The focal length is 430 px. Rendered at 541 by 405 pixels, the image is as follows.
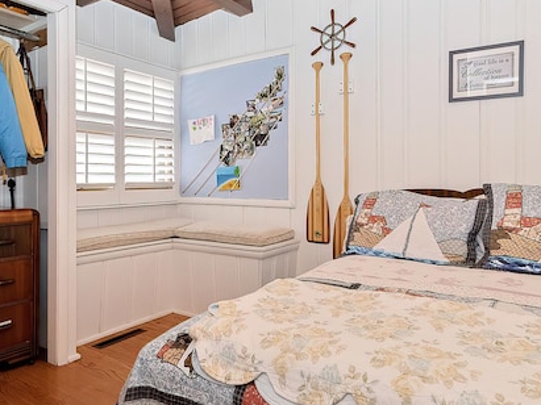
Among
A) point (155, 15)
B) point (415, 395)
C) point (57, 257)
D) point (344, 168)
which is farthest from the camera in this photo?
point (155, 15)

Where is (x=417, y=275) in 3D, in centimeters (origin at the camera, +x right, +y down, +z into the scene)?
(62, 31, 183)

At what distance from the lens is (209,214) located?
3.77 meters

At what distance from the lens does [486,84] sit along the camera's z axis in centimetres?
249

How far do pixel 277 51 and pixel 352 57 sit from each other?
63 centimetres

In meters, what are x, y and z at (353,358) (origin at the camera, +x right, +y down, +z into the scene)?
(0.18, 0.34, 0.95)

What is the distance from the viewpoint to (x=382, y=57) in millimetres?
2823

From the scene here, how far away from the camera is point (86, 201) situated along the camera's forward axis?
3233 millimetres

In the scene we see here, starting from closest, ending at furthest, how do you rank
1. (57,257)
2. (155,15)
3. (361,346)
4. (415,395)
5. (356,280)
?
1. (415,395)
2. (361,346)
3. (356,280)
4. (57,257)
5. (155,15)

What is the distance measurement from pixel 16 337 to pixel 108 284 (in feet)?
2.17

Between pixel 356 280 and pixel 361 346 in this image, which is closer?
pixel 361 346

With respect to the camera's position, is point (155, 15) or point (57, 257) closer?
point (57, 257)

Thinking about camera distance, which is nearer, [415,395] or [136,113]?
[415,395]

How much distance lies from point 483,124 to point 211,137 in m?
2.14

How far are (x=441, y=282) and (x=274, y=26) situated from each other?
7.90ft

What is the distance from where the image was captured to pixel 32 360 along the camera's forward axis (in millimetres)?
2466

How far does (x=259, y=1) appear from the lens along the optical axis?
133 inches

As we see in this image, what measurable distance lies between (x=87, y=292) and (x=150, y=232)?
1.97 feet

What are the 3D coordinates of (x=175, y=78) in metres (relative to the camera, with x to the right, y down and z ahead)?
(-0.87, -1.15, 3.91)

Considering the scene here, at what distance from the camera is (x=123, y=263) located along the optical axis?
3021mm

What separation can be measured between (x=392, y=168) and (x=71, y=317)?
2177 mm

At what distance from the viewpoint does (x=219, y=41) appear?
3638mm

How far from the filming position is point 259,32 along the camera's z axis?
339 centimetres
